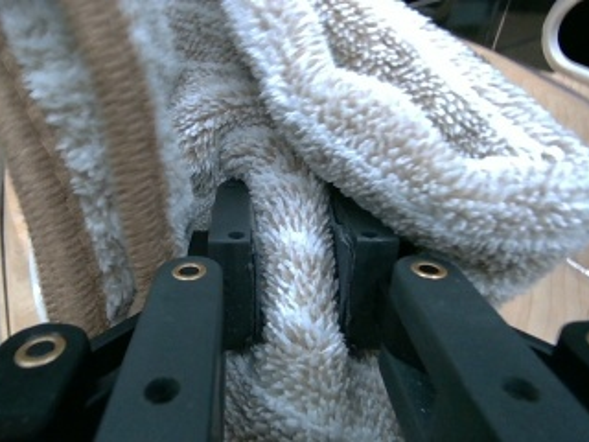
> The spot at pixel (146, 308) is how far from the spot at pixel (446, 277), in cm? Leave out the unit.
5.4
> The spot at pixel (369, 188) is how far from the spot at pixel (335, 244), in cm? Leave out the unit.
1.5
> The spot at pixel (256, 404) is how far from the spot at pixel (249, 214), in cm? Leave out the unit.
4.0
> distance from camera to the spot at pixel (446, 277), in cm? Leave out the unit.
7.6
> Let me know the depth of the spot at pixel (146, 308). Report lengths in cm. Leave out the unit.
6.4
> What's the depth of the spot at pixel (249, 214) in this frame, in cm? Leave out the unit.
8.9
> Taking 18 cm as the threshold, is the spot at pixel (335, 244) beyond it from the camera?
No
